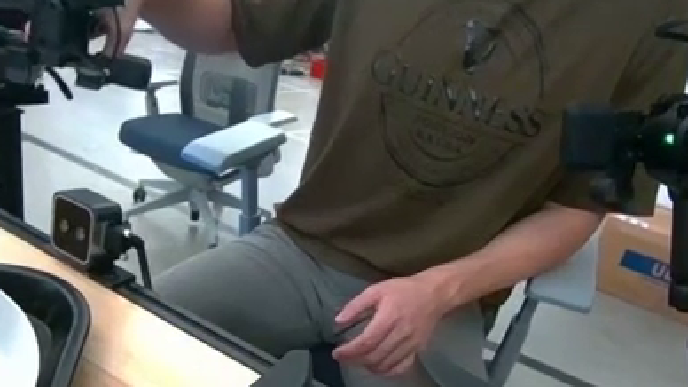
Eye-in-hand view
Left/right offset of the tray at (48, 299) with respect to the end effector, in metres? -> Around 0.177 m left.
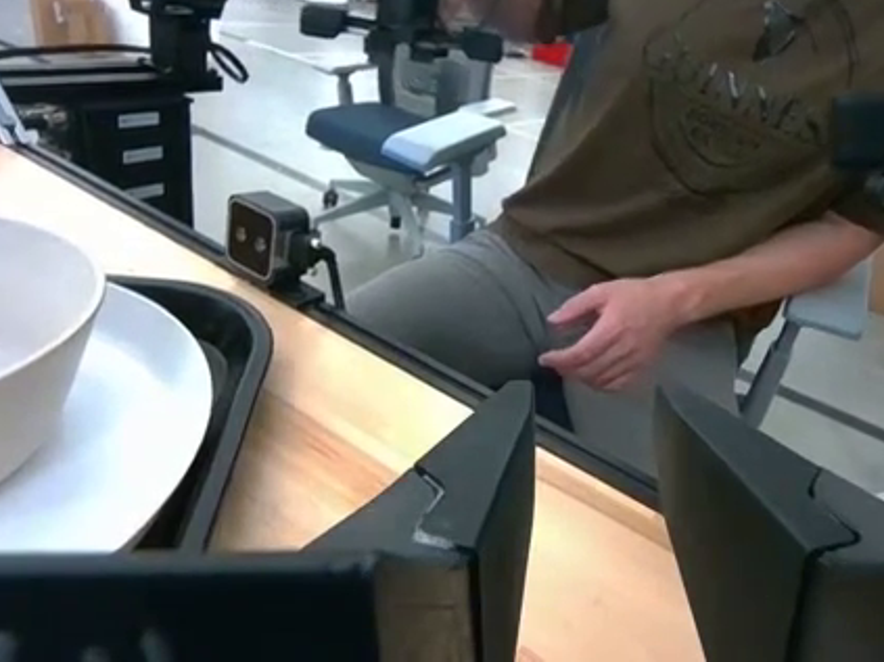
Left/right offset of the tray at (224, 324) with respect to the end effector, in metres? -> Around 0.176 m left.
